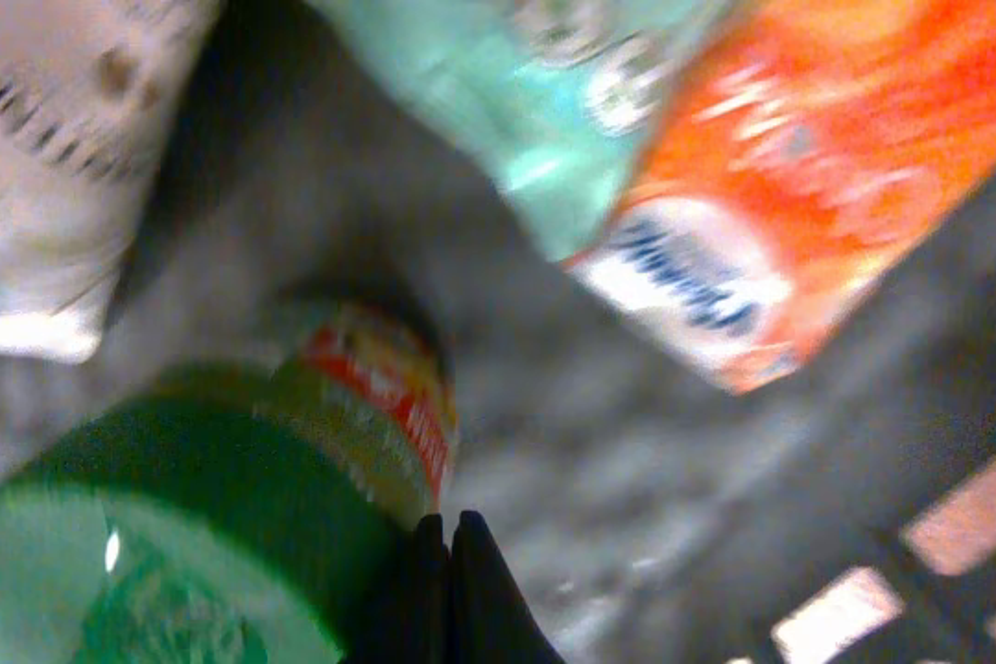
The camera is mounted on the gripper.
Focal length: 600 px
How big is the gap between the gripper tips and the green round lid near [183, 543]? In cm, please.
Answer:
About 4.2 cm
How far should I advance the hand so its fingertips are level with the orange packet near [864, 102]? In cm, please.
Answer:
About 3.1 cm
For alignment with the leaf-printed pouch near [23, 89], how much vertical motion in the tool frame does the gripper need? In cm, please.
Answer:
6.5 cm up
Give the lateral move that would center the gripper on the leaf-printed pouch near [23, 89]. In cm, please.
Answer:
7.0 cm left
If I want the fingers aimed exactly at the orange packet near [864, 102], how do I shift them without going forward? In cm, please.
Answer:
6.6 cm right, 6.3 cm up
